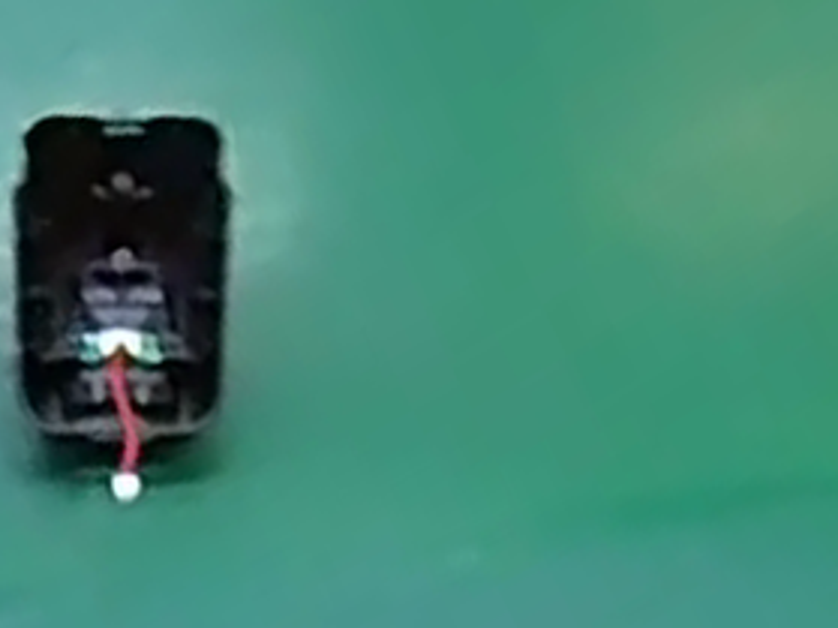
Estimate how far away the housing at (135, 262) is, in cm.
43.7
